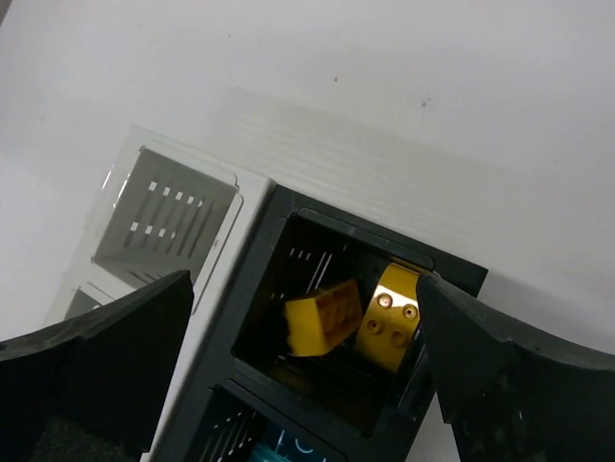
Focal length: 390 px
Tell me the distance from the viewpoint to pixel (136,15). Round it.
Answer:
Somewhere near 17 in.
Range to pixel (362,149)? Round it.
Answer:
Around 13 in.
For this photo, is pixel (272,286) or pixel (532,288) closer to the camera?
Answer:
The closer one is pixel (272,286).
